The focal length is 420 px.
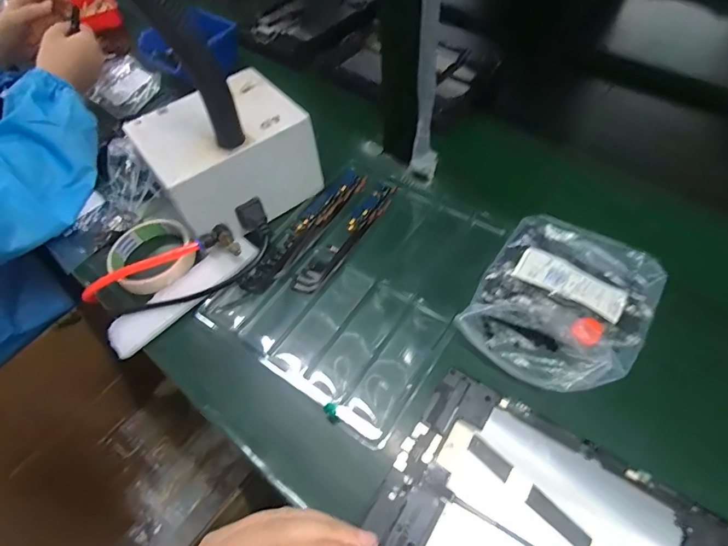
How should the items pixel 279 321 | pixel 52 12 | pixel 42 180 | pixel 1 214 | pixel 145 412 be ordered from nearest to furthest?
pixel 279 321 → pixel 1 214 → pixel 42 180 → pixel 52 12 → pixel 145 412

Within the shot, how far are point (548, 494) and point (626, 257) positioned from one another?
24.5 cm

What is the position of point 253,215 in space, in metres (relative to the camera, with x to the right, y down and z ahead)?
(-0.114, -0.060, 0.434)

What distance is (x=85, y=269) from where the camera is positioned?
0.49m

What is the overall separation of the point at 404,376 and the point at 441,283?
0.11m

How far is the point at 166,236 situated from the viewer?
1.619ft

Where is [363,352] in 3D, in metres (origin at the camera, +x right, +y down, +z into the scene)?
(0.000, 0.073, 0.385)

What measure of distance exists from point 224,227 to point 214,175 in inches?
2.51

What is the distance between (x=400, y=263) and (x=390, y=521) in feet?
0.77

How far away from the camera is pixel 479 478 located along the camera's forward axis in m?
0.30

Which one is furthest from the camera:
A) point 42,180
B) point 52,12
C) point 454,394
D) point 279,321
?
point 52,12

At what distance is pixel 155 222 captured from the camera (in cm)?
47.8

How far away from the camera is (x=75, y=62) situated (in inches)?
23.39

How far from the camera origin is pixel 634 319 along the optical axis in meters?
0.38

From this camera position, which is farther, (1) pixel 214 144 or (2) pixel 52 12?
(2) pixel 52 12

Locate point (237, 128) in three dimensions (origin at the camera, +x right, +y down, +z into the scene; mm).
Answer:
(-120, -137, 398)

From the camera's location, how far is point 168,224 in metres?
0.48

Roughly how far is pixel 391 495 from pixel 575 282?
0.25 m

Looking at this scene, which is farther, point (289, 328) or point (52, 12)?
point (52, 12)

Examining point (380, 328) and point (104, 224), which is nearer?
point (380, 328)

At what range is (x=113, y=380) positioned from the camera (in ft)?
2.66

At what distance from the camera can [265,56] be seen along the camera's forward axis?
0.68 meters

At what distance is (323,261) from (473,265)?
157 mm
